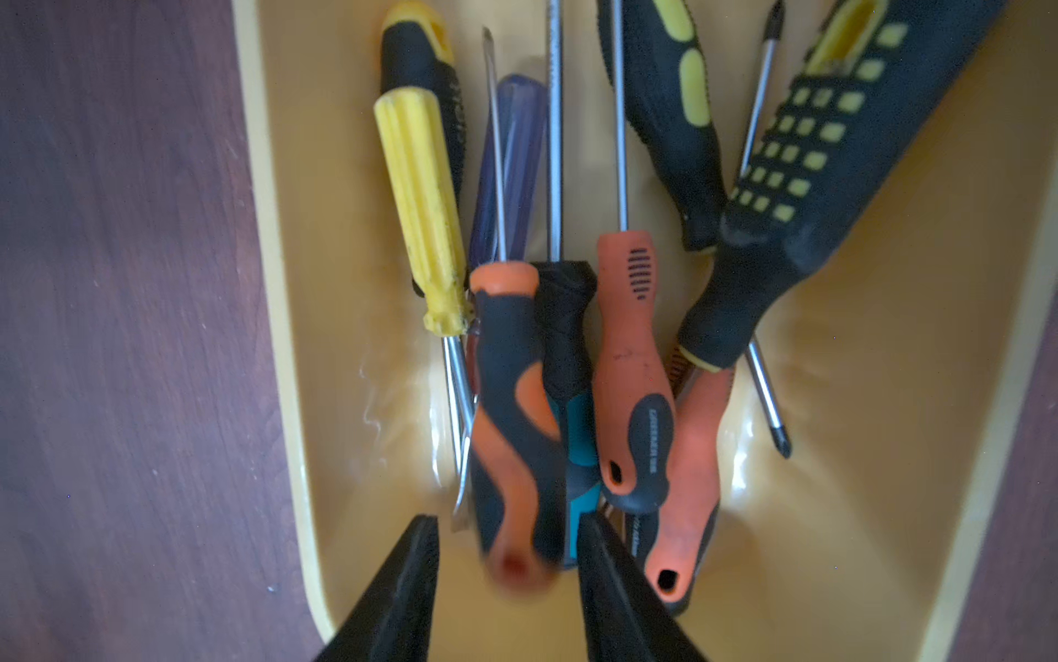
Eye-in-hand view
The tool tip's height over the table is 7.0 cm.
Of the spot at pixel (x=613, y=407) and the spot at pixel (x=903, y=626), the spot at pixel (x=903, y=626) is higher.
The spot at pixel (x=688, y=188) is 2.8 cm above the table.
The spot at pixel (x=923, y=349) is 5.5 cm above the table.
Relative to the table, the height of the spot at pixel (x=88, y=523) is 0.0 cm.
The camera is 15.2 cm above the table.
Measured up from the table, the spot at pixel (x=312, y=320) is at 6.1 cm.
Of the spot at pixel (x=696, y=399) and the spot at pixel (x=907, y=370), the spot at pixel (x=696, y=399) is lower.
